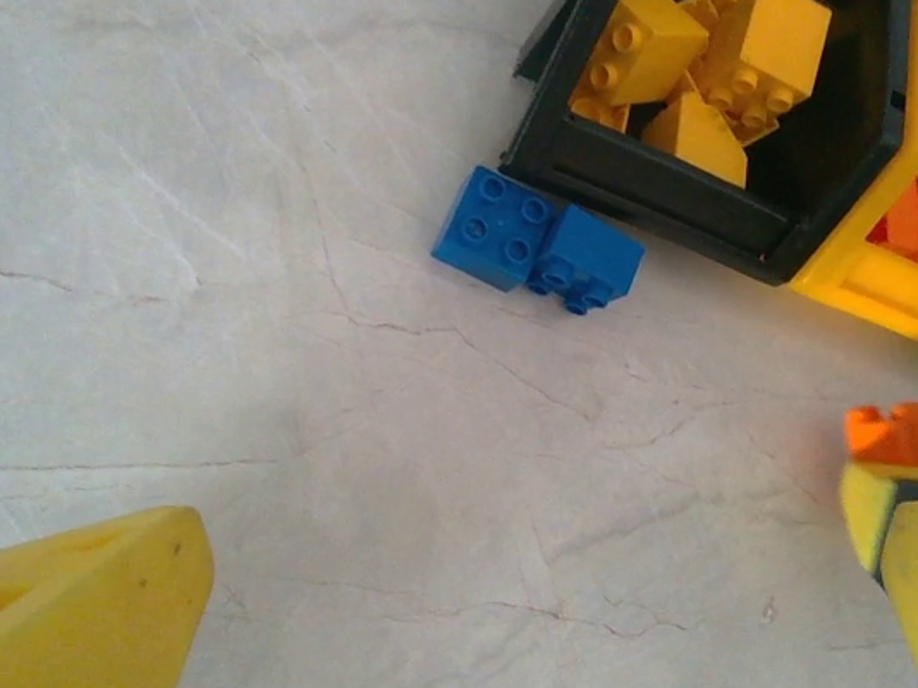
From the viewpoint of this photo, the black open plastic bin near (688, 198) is 239 mm away.
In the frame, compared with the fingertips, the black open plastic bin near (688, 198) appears higher.
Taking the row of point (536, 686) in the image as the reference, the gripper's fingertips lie above it.
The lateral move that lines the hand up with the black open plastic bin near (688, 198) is 52 mm to the right.
